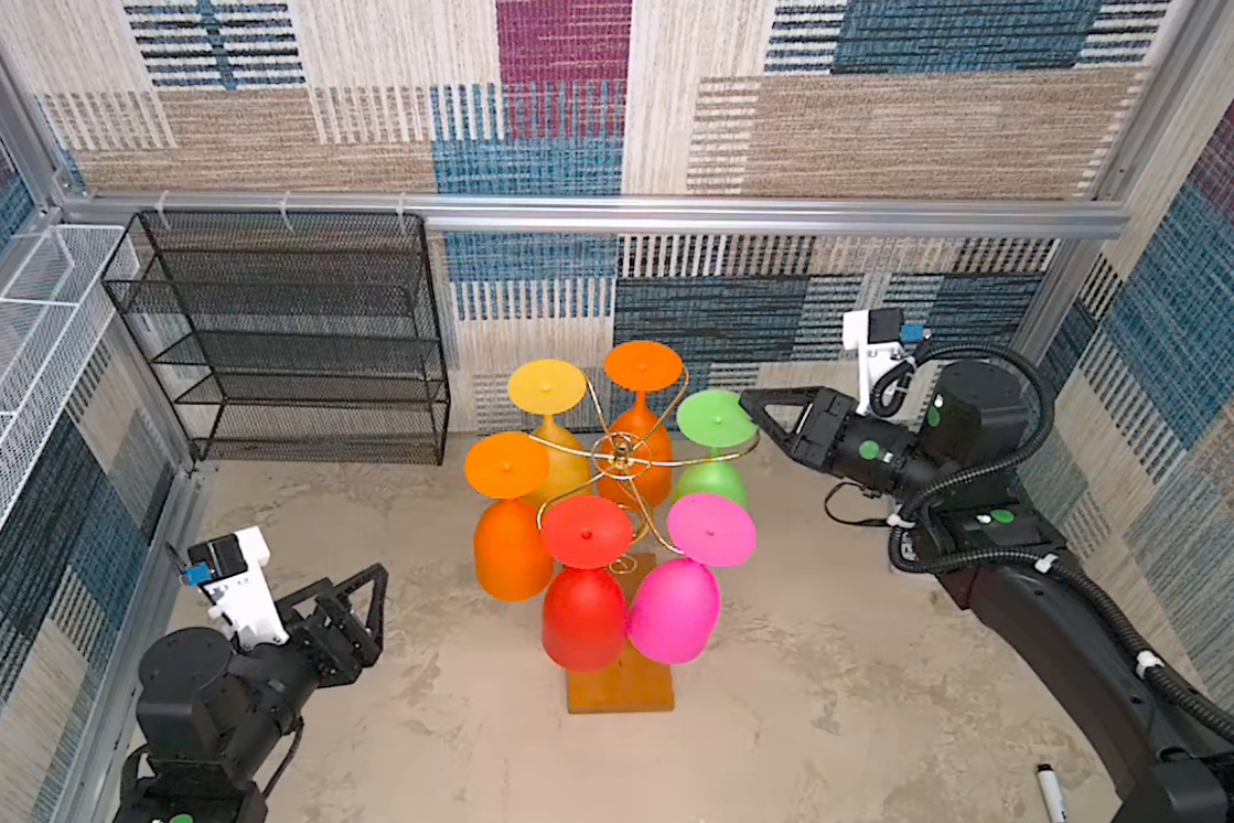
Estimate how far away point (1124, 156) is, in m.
0.93
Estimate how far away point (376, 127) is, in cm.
91.0
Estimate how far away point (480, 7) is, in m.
0.81
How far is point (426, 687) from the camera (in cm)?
98.7
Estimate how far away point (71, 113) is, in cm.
88.5
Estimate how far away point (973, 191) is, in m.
0.99
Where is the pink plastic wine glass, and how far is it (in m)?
(673, 622), 0.784 m
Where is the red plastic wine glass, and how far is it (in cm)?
(585, 617), 75.8 cm
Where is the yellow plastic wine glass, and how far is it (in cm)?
(548, 387), 80.6 cm
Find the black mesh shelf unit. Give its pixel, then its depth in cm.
(269, 337), 112.6 cm
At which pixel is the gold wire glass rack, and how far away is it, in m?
(623, 686), 0.961 m
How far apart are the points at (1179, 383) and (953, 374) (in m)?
0.45
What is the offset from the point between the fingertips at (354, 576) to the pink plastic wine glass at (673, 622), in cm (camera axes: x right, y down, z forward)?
28.5, 4.7, 5.8
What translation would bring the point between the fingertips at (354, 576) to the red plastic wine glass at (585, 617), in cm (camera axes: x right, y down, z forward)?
20.1, 3.9, 3.2
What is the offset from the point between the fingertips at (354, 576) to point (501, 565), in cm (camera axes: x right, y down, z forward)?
12.2, -0.5, 7.8
